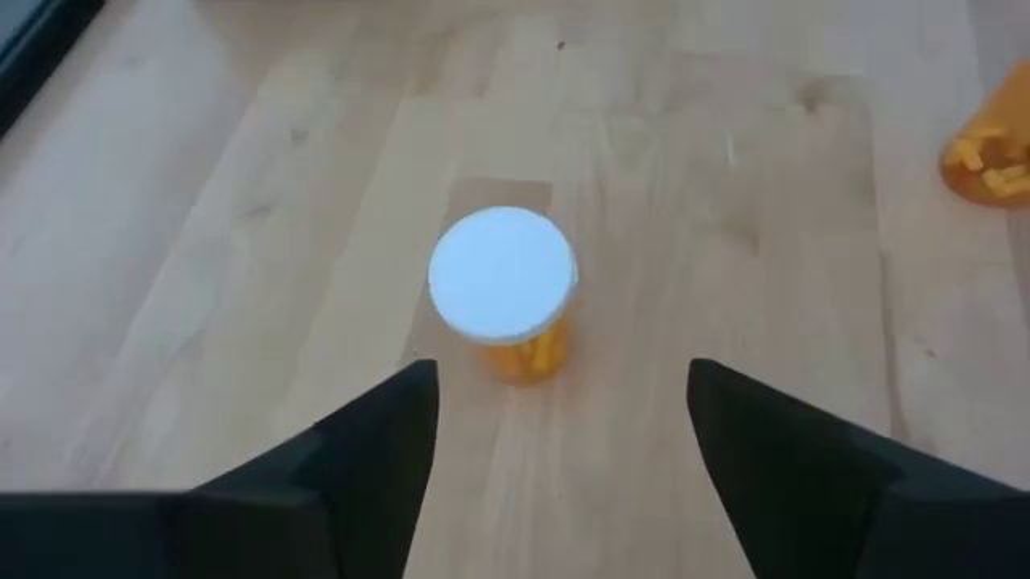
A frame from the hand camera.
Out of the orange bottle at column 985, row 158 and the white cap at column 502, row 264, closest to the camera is the white cap.
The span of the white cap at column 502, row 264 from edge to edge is 0.045 m.
